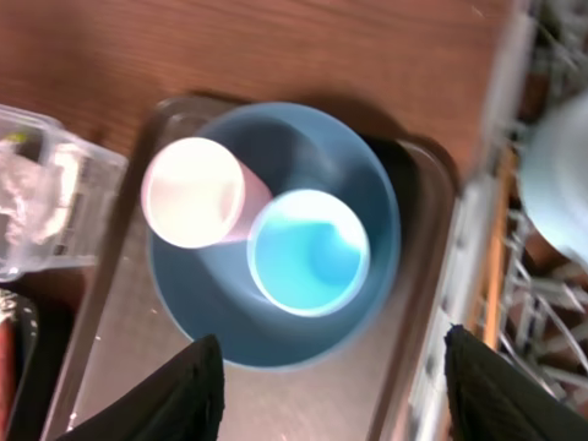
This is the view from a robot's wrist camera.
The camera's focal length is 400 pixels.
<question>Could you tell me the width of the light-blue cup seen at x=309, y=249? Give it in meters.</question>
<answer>0.079</answer>
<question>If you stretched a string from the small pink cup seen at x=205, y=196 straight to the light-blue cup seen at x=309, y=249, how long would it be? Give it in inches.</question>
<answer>3.6</answer>
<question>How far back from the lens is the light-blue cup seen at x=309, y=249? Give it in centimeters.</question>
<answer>32.1</answer>
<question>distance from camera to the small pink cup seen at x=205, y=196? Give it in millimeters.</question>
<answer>276</answer>
